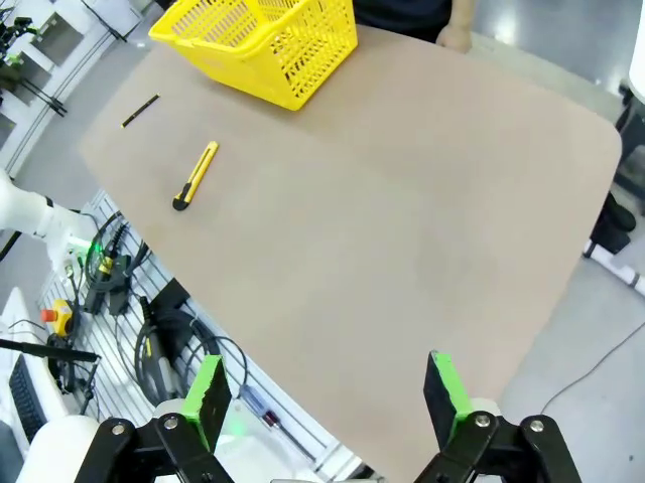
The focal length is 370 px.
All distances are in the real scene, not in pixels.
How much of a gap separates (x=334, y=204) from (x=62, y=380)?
90.8cm

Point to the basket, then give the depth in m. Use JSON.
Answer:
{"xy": [265, 46], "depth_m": 0.434}

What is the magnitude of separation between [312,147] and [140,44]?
311.8cm

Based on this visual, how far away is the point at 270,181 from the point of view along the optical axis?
576 millimetres

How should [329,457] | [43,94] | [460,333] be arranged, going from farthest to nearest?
[43,94] → [329,457] → [460,333]

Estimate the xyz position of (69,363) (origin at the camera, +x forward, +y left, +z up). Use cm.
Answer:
(77.1, 66.9, -29.5)

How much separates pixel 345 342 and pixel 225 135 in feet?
1.45

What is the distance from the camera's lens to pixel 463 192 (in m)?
0.46

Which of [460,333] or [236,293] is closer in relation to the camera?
[460,333]

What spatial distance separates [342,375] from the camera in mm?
442

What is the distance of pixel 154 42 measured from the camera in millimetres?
2547

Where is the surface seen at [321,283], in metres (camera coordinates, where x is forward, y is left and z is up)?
(0.490, 0.001, -0.042)

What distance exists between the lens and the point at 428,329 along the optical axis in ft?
1.39

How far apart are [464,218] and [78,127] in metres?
3.54

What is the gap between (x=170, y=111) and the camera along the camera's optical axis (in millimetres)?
752

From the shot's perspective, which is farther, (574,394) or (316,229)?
(574,394)

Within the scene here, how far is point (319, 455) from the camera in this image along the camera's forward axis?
0.55 meters

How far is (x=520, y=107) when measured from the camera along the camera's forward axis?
46.7 centimetres
